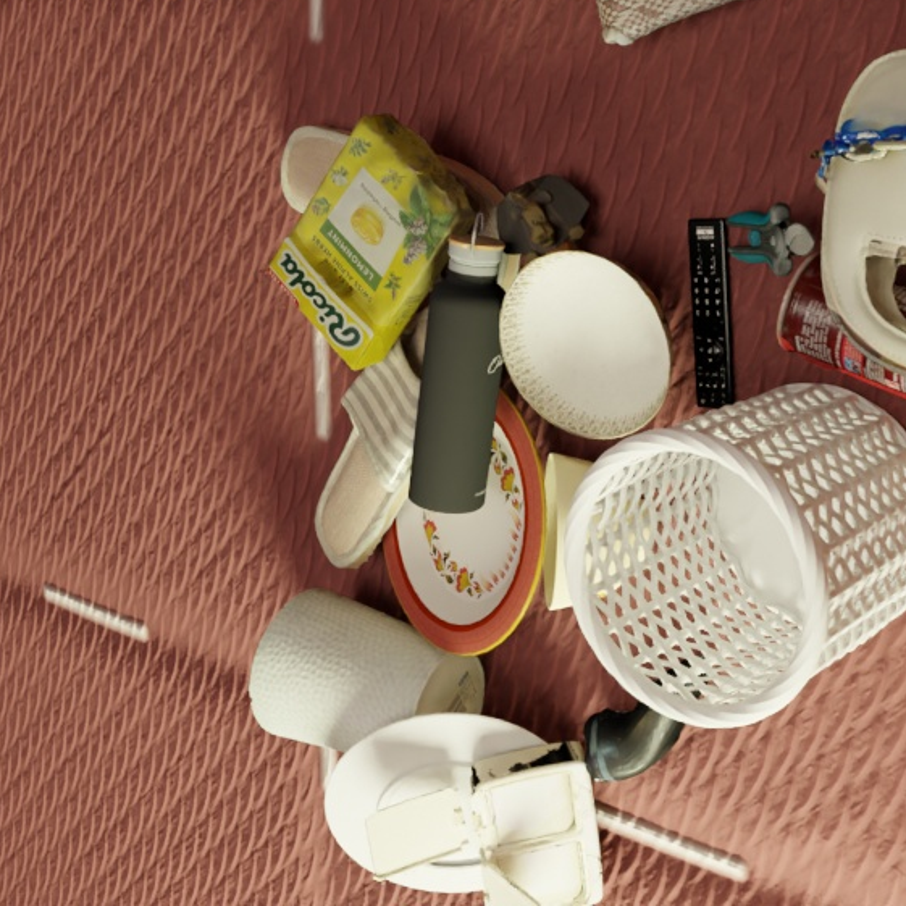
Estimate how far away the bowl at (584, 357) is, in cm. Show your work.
Edge pixels: (584, 251), (584, 438)
True span ≈ 14.0 cm
Span in the image = 438 - 251 = 187 px
Focal length ≈ 1480 px
Depth = focal length * true span / span in the image = 1480 * 14.0 / 187 = 110.8 cm
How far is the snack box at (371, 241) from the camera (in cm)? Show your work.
Edge pixels: (429, 145), (309, 322)
True span ≈ 17.0 cm
Span in the image = sqrt((429 - 309)^2 + (322 - 145)^2) = 214 px
Depth = focal length * true span / span in the image = 1480 * 17.0 / 214 = 117.6 cm
